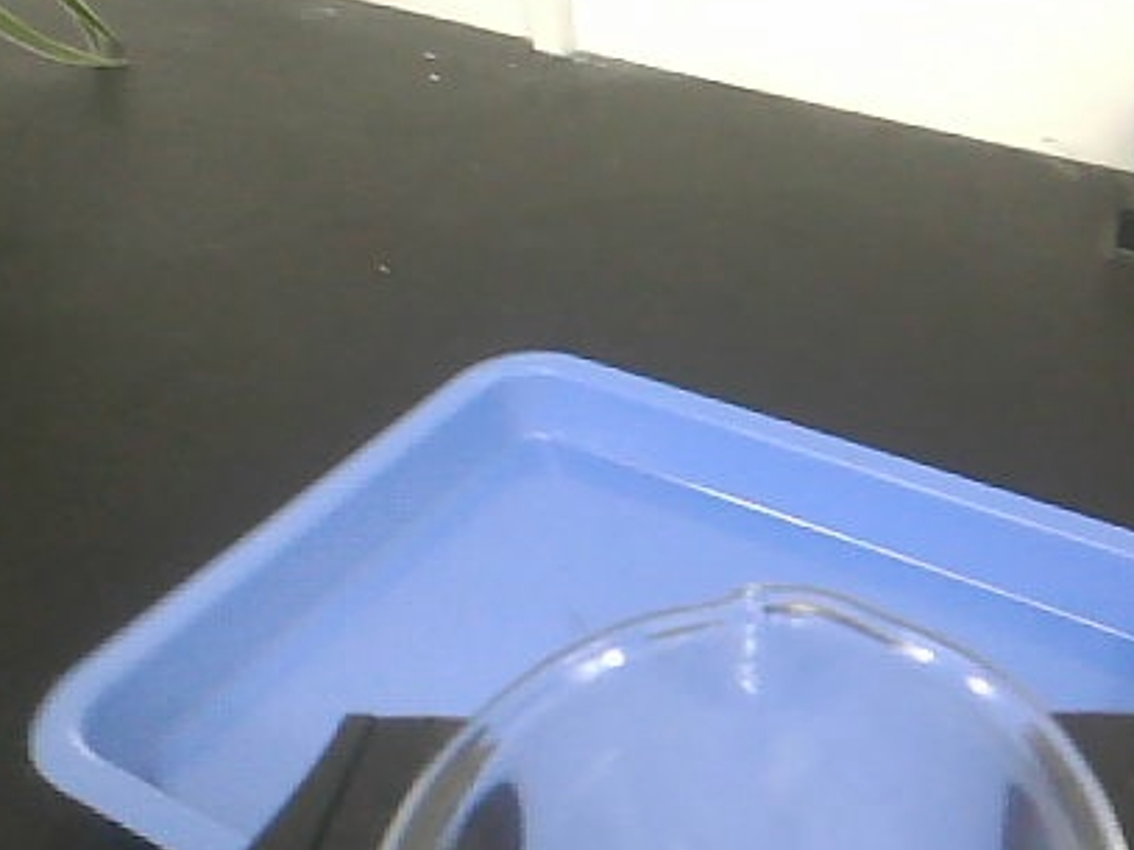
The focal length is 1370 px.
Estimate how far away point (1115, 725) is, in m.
0.113
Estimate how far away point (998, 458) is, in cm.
57.8
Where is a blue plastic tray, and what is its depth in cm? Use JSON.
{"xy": [555, 500], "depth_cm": 55.3}
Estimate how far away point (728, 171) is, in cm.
79.8
